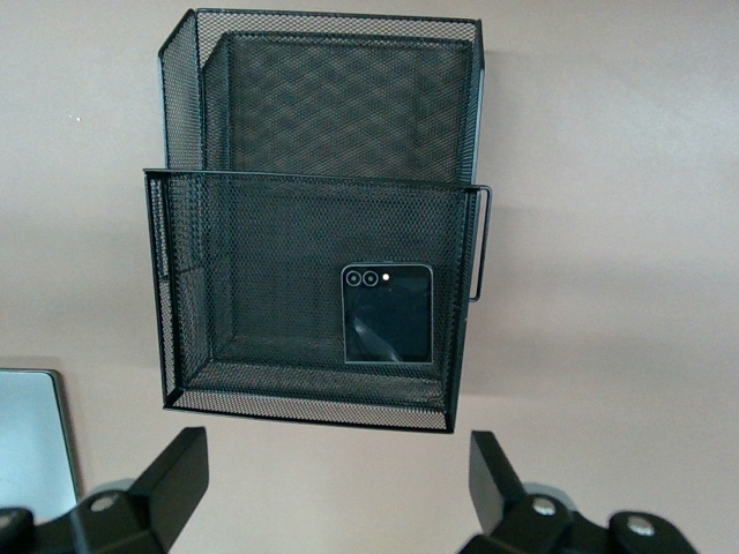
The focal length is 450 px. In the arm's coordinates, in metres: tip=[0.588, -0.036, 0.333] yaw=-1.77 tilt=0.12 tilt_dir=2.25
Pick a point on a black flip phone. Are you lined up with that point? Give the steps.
Black flip phone: at (386, 297)
Where the gripper would land: (375, 303)
Gap right in the picture ≈ 0.008 m
Gap up in the picture ≈ 0.005 m
Picture right, in the arm's axes = (cos(yaw), sin(yaw)) = (cos(-1.77), sin(-1.77)) = (-0.198, -0.980)
Picture up, in the arm's axes = (-sin(yaw), cos(yaw)) = (0.980, -0.198)
Move = gap right * picture right + gap up * picture up = 0.008 * (-0.198, -0.980) + 0.005 * (0.980, -0.198) = (0.003, -0.009) m
Goal = tip + move = (0.588, -0.036) + (0.003, -0.009) = (0.591, -0.045) m
Length of the move = sqrt(0.003^2 + (-0.009)^2) = 0.009 m
Lined up (within 0.02 m)? 0.009 < 0.02, so yes
